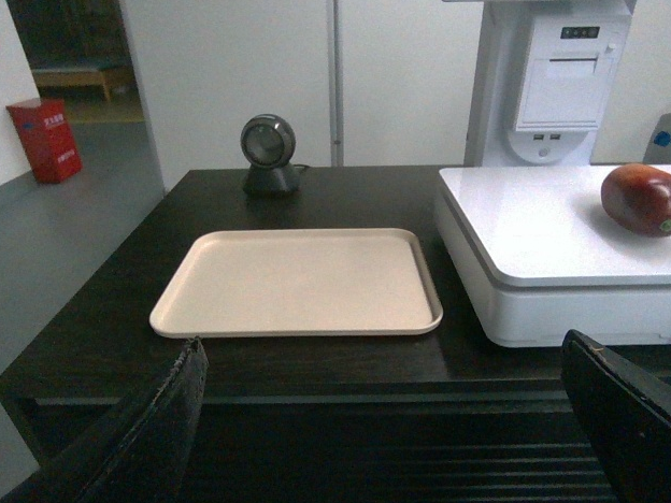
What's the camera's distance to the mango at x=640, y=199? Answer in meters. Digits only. 0.383
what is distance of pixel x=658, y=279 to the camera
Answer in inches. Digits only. 13.9
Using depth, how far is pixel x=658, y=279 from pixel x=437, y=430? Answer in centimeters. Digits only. 23.0
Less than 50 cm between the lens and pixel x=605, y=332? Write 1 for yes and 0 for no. 1
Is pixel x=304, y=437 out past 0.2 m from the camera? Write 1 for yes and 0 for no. 1
